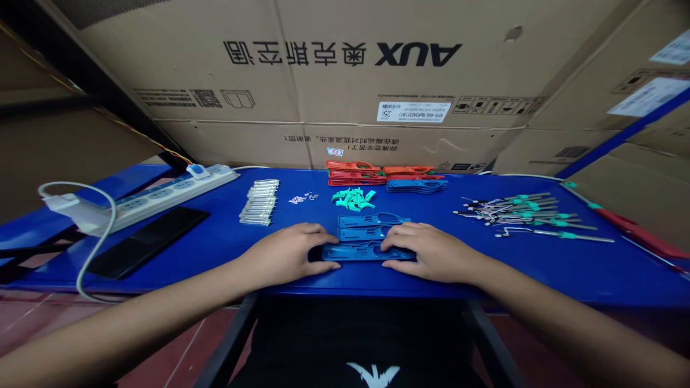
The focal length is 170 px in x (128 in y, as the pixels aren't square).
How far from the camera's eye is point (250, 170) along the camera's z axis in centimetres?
50.0

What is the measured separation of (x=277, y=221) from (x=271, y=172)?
22.6 centimetres

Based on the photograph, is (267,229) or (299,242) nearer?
(299,242)

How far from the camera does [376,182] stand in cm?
45.6

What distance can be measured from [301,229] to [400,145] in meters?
0.360

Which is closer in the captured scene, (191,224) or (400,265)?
(400,265)

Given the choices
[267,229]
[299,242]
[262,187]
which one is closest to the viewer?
[299,242]

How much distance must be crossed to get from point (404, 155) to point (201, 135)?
52.8 cm

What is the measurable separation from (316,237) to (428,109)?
394 mm

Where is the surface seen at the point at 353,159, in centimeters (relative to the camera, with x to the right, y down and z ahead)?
(0.7, -12.8, 47.9)

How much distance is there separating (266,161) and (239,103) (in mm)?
193

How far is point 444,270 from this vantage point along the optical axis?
21.6 centimetres

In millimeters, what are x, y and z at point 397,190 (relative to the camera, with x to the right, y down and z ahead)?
(117, -10, 430)

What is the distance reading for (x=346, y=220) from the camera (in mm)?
356

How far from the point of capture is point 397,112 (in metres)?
0.364

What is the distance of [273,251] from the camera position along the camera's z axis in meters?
0.212

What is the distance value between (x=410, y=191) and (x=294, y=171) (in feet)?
1.100

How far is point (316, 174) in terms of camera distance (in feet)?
1.650

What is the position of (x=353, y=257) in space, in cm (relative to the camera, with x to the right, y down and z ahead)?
(0.4, 13.5, 27.9)

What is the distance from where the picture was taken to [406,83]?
31.9 cm

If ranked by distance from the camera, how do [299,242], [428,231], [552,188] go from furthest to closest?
[552,188]
[428,231]
[299,242]

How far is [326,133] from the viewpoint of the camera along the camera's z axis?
1.375 feet

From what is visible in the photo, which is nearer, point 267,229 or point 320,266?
point 320,266
